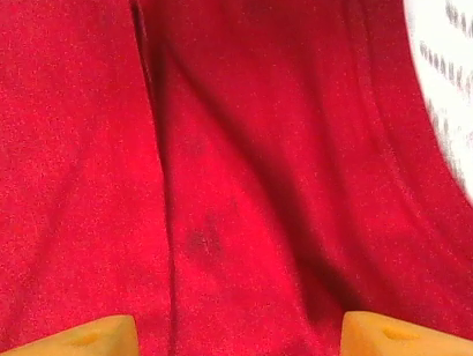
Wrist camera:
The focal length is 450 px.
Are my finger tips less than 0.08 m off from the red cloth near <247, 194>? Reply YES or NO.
NO
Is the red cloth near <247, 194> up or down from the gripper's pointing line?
down
